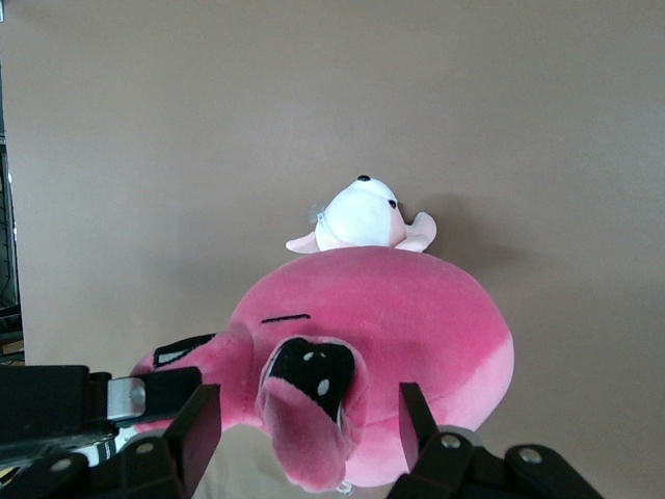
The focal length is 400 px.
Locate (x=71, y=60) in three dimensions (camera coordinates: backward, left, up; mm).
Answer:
(-968, 641, 462)

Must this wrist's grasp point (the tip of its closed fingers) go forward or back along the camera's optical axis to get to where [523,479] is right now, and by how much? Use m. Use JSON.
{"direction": "back", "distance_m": 0.070}

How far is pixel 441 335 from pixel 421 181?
0.401m

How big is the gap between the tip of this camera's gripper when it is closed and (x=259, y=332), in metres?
0.045

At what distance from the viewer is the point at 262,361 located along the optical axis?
0.618ft

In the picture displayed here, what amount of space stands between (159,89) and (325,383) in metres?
0.836

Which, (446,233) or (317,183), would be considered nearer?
(446,233)

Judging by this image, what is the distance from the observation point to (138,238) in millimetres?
915

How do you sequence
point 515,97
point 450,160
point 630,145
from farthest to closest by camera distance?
point 450,160 > point 515,97 > point 630,145

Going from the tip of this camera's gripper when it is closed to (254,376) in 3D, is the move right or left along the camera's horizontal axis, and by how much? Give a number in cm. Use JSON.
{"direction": "left", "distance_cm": 2.7}

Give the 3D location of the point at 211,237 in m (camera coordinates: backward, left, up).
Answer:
(-0.788, 0.243, 0.027)

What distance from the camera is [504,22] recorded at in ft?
1.567

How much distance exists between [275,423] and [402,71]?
0.517 metres

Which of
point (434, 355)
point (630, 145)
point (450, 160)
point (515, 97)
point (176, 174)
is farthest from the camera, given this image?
point (176, 174)

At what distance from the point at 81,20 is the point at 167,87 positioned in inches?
13.92

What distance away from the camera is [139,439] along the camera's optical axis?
0.112m

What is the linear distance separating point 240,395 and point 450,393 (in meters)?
0.096

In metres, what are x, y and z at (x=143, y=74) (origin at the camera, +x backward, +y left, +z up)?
(-0.832, 0.399, 0.369)

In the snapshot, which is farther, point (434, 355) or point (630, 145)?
point (630, 145)

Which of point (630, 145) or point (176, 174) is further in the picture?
point (176, 174)

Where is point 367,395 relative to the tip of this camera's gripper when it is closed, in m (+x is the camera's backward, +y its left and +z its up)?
(-0.005, -0.024, -0.001)

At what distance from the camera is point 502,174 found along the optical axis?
501 millimetres

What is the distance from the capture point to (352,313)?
18.8cm

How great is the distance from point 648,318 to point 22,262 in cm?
156.8

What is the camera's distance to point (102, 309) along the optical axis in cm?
104.1

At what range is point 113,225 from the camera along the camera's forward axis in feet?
3.156

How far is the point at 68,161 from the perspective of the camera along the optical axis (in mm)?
1037
